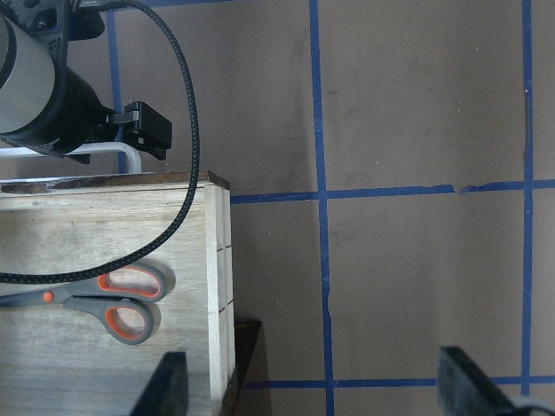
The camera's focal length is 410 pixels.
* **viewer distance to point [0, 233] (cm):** 42
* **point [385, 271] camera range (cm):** 49
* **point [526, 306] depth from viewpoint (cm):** 48
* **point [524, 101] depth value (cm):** 46
